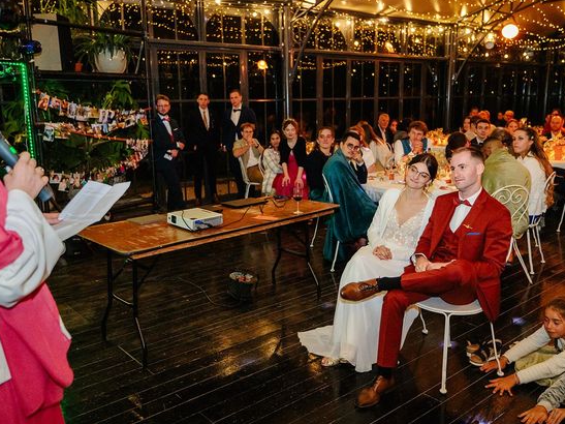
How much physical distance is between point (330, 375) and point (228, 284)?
1.62 m

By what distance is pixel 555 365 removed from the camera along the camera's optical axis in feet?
9.08

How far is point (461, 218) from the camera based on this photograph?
2992 mm

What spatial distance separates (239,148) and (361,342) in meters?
4.14

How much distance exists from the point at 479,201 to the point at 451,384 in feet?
3.45

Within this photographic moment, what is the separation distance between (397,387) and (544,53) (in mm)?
14002

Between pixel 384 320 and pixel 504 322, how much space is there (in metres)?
1.51

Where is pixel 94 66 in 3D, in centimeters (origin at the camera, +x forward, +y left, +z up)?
(586, 212, 163)

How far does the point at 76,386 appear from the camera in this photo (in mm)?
2982

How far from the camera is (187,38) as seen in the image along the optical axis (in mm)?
7517

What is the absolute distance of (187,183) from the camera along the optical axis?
8136 millimetres

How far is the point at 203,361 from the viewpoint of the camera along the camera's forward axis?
128 inches

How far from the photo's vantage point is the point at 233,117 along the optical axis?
25.2 ft

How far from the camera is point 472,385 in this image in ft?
9.82

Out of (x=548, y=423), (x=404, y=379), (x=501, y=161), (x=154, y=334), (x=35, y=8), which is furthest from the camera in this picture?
(x=35, y=8)

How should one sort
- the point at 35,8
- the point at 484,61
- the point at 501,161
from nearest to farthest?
the point at 501,161 → the point at 35,8 → the point at 484,61

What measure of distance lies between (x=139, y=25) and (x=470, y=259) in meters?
5.77

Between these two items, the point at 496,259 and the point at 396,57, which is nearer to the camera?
the point at 496,259

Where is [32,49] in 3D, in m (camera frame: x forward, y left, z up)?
(4.72, 2.27, 1.48)

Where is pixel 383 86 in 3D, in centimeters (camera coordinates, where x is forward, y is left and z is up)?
(1070, -206, 255)

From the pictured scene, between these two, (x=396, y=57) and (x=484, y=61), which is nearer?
(x=396, y=57)

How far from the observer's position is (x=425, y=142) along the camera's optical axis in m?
6.69
